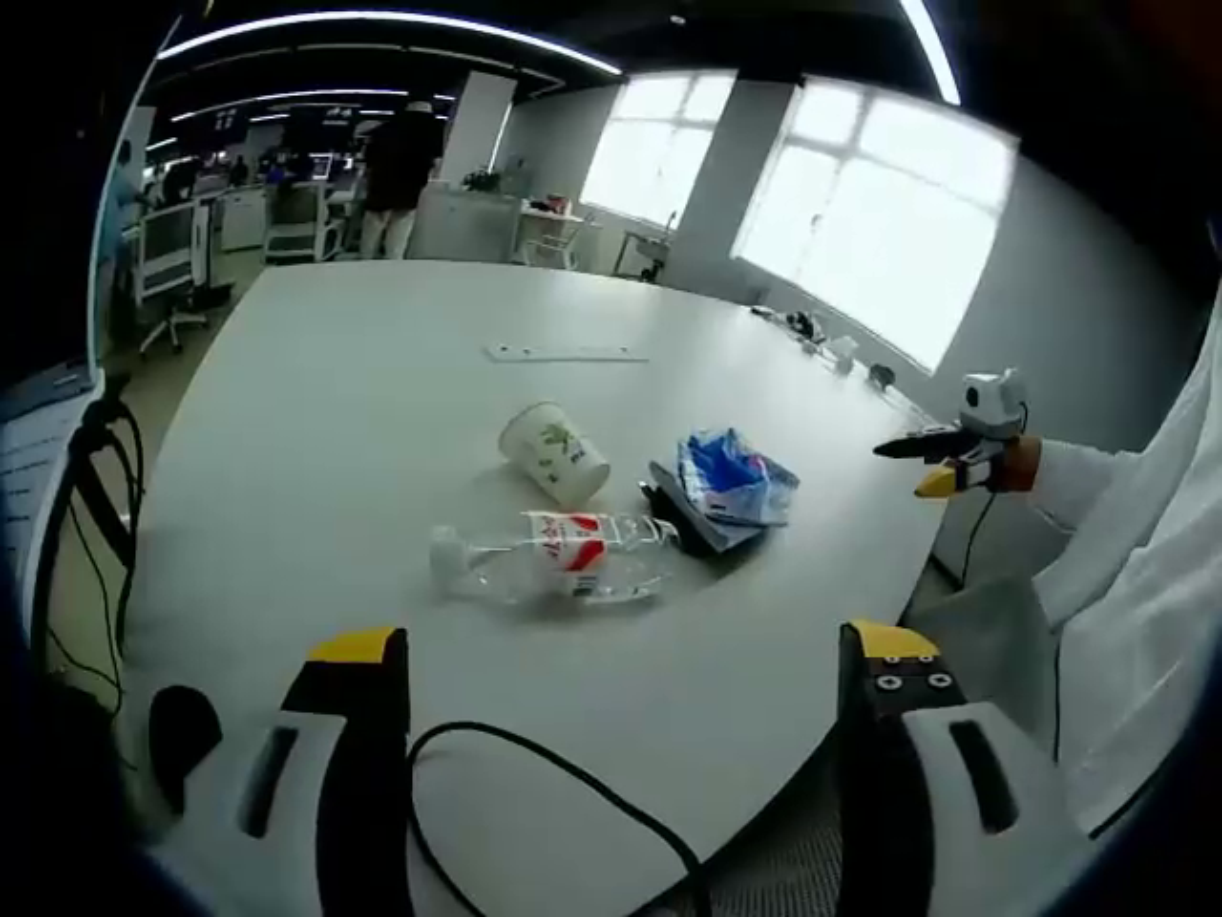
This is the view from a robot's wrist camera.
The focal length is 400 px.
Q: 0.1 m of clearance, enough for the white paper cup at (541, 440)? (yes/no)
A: yes
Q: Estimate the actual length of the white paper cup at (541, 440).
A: around 0.096 m
